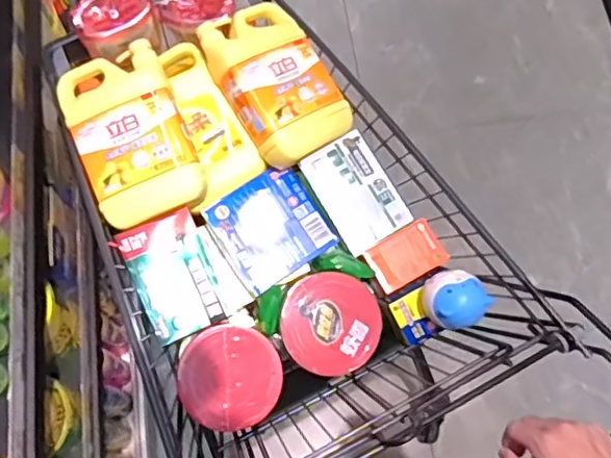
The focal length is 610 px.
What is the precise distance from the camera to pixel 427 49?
1.85 m

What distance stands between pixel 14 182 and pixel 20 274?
125 mm

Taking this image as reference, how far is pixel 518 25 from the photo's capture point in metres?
1.93

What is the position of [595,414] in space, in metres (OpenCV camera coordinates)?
(0.672, 0.430, 1.437)

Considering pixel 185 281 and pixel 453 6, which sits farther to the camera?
pixel 453 6

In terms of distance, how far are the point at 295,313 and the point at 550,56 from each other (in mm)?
1480

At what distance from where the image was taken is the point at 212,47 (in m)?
0.83

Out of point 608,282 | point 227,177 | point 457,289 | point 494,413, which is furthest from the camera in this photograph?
point 608,282

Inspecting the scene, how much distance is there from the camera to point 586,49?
1875 mm

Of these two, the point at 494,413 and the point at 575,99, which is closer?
the point at 494,413

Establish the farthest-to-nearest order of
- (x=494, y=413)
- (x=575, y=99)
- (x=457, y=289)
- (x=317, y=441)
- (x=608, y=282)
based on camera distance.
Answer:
(x=575, y=99) > (x=608, y=282) > (x=494, y=413) > (x=317, y=441) > (x=457, y=289)

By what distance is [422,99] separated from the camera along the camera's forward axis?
6.064 feet

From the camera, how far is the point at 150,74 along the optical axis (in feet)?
2.70

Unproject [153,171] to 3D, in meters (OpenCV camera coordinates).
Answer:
(-0.197, -0.075, 0.790)

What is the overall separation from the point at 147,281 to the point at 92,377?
0.27 metres

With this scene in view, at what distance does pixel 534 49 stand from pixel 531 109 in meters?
0.26

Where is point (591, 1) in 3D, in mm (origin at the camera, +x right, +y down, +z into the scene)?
(854, -679, 1853)

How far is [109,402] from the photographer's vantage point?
120.3 cm

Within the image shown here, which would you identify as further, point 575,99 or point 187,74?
point 575,99

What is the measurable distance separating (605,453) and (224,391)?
0.45 m

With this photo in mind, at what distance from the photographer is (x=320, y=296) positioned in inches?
32.54

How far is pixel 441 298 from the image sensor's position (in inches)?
30.58

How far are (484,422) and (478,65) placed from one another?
3.278 feet
